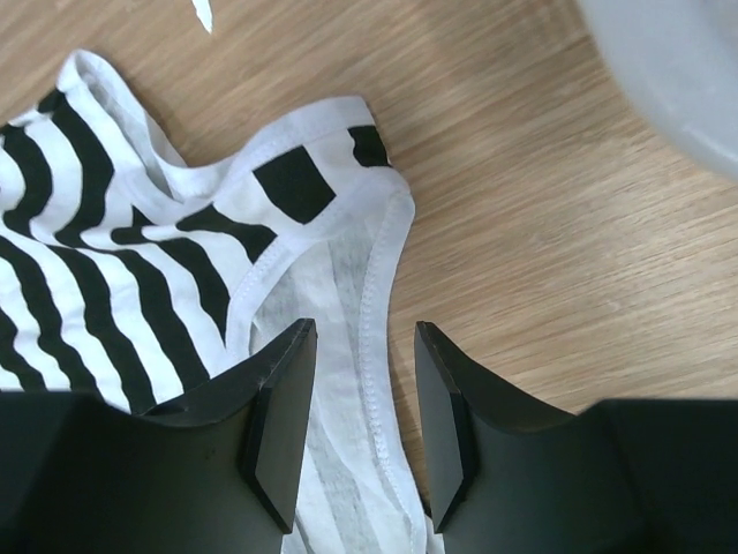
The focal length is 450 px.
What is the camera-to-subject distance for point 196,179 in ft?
0.590

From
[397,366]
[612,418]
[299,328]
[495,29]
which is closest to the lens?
[612,418]

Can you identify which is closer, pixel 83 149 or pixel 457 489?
pixel 457 489

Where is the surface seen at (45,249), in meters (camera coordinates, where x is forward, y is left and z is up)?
(0.235, 0.171, 0.014)

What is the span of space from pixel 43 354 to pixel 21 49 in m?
0.160

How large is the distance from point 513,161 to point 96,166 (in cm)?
19.0

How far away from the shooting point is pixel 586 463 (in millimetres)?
39

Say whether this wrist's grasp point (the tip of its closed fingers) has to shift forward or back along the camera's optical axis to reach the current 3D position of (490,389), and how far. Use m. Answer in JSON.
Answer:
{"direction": "back", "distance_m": 0.062}

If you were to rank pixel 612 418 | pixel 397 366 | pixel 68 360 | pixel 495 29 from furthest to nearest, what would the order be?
pixel 68 360
pixel 397 366
pixel 495 29
pixel 612 418

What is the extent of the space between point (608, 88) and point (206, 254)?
17.0cm

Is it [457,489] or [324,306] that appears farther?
[324,306]

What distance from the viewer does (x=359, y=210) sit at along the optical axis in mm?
164

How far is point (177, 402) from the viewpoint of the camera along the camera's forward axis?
7.9 centimetres

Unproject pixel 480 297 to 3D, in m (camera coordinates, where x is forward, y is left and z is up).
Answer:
(0.182, -0.044, -0.008)

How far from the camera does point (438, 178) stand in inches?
6.92

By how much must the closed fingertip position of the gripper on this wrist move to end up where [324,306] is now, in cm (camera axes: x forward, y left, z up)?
(5.2, 1.8, 0.5)

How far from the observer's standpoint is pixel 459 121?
16.9 centimetres

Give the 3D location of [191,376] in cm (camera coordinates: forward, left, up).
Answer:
(23.1, 9.2, -5.2)

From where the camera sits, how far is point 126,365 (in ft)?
0.791

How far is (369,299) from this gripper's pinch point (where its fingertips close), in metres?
0.047

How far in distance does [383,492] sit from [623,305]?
5.42 inches

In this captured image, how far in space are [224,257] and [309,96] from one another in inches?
3.05

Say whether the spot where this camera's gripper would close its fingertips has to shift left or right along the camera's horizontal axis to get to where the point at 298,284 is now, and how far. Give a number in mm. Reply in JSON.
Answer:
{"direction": "left", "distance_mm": 30}

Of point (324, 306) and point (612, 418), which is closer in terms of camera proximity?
point (612, 418)

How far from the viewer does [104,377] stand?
24.8cm

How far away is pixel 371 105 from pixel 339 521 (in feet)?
0.652

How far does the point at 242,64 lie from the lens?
18.6 cm
